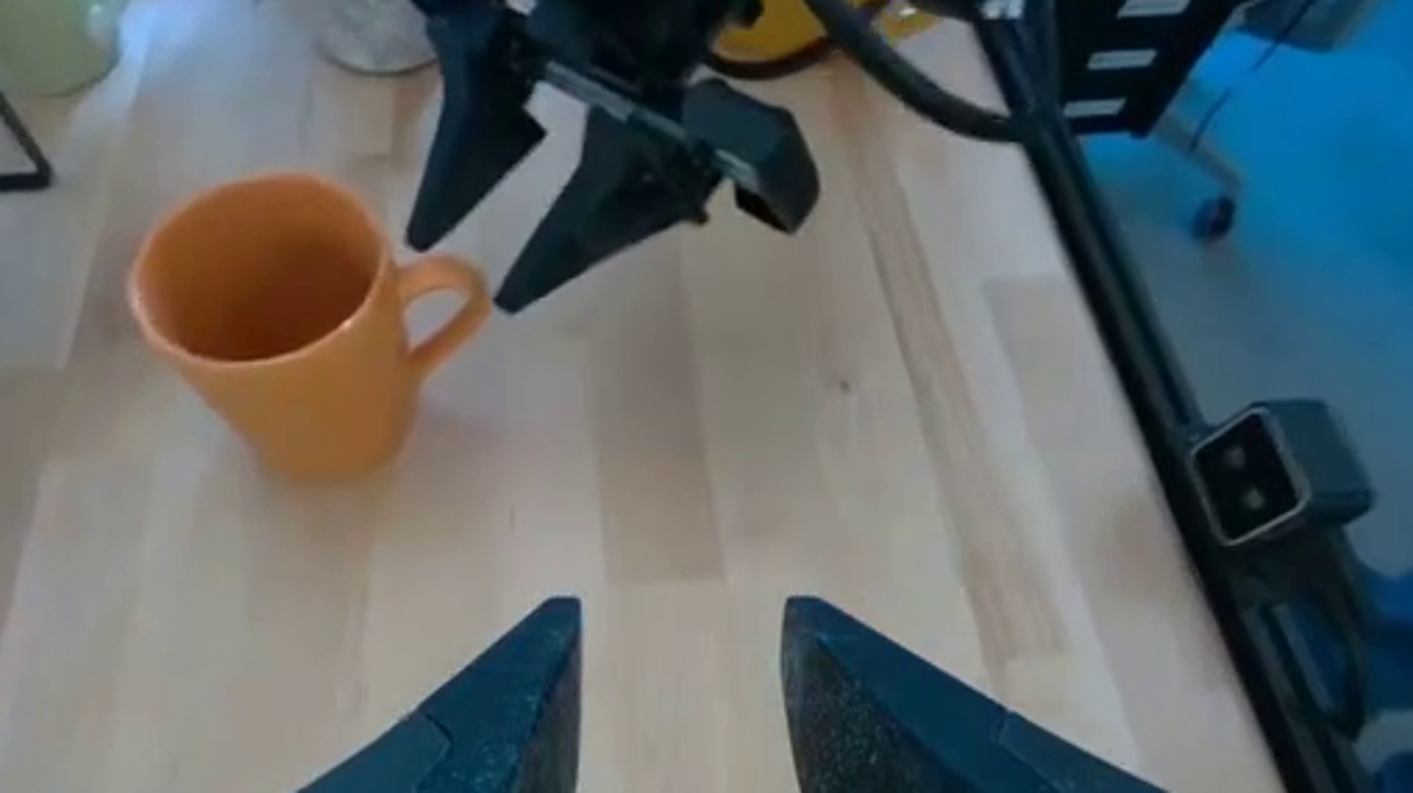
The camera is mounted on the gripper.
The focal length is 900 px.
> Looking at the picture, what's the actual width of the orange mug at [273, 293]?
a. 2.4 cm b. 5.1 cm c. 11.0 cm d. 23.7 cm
c
